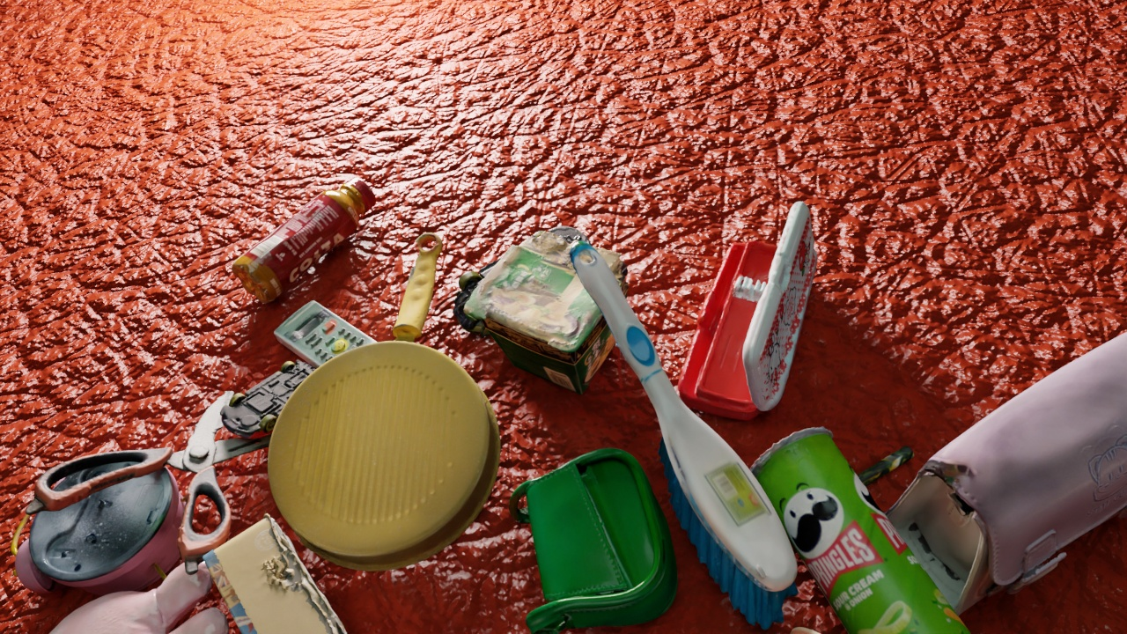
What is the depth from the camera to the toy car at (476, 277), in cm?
82.1
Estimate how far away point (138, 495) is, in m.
0.67
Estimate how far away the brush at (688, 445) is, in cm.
62.2
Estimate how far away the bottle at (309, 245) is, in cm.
90.3
